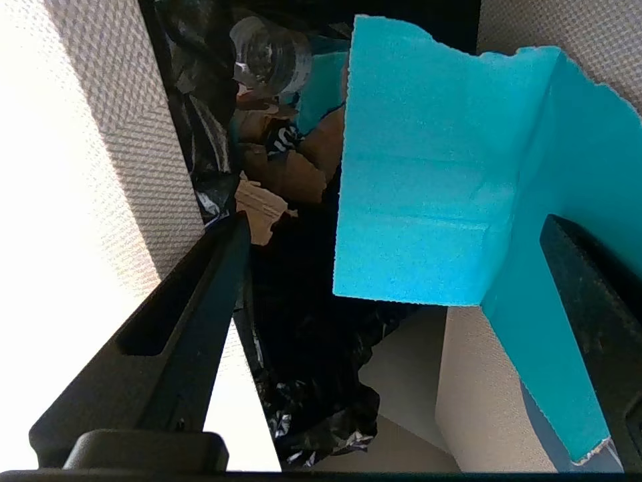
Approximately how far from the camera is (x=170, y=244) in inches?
4.62

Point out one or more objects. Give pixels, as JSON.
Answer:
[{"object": "black bin liner", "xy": [305, 375]}, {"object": "cardboard", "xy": [418, 200]}, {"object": "clear plastic bottle", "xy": [271, 56]}]

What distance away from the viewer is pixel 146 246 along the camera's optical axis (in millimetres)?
113

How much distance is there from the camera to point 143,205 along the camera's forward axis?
10.9 centimetres

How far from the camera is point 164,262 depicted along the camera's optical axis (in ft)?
0.388

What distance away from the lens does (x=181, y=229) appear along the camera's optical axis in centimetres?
11.9

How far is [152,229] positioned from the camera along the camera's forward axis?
11.3 cm

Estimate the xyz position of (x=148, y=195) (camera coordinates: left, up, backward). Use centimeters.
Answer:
(4.1, 1.1, -10.9)

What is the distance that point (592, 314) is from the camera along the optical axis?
89 mm

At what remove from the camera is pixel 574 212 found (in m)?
0.112

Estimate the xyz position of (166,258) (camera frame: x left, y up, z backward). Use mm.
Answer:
(40, -4, -118)
